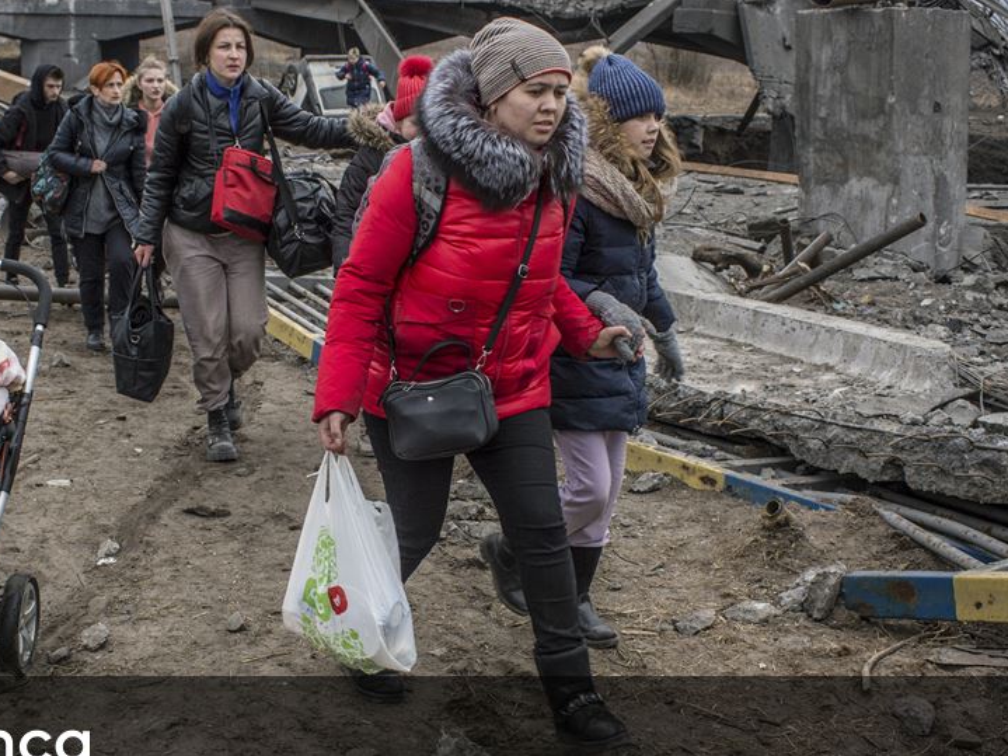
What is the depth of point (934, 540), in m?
4.496
